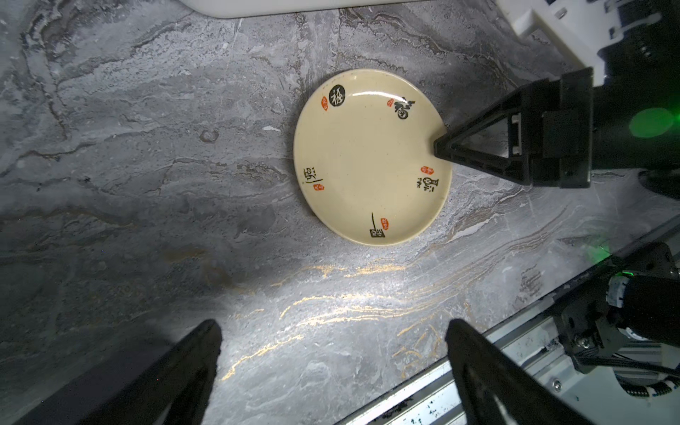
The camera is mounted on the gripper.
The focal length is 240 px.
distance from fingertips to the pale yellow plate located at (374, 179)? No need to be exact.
About 0.16 metres straight-line.

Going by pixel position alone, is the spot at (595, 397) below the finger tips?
Yes.

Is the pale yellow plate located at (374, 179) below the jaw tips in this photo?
No.

